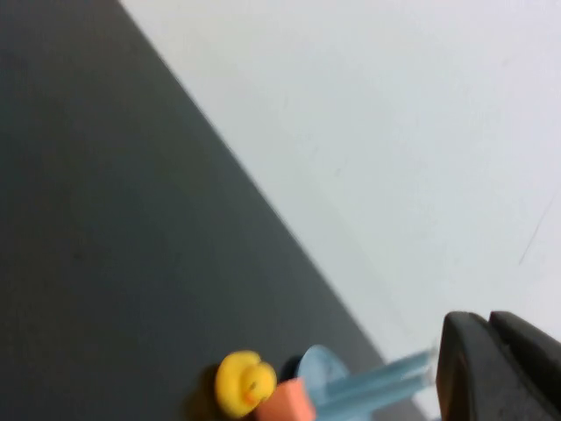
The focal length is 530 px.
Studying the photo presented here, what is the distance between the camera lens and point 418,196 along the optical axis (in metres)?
0.67

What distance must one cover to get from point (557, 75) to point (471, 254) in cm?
23.9

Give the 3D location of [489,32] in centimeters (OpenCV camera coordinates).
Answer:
(23.2, -20.1, 58.0)

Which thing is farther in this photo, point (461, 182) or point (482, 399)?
point (461, 182)

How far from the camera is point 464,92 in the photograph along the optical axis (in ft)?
2.00

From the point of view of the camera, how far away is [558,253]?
69.7cm

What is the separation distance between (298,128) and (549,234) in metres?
0.35

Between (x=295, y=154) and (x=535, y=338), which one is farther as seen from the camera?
(x=295, y=154)

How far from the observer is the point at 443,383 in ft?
0.38

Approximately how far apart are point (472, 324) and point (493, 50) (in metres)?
0.56

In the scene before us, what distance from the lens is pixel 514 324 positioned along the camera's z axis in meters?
0.11

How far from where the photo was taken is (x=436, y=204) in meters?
0.67

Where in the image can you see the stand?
(320, 368)

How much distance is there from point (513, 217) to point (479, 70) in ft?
0.65

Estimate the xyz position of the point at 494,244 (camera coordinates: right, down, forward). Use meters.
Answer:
(0.285, 0.035, 0.694)

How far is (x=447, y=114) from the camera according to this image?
620 mm

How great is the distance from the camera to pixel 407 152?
0.64 m
